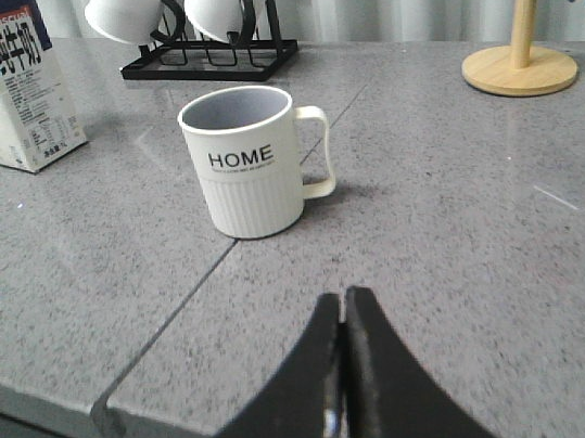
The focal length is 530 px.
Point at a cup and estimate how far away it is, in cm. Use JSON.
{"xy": [240, 132], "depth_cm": 35.6}
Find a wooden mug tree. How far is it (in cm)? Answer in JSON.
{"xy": [519, 68], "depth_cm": 61.0}
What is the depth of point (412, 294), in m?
0.34
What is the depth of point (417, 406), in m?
0.07
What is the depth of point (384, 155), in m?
0.50
